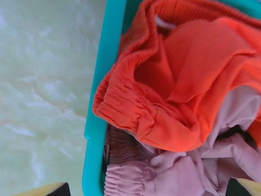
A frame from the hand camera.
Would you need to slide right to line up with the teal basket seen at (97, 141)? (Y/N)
N.
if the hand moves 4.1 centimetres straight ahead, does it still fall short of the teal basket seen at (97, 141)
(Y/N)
Y.
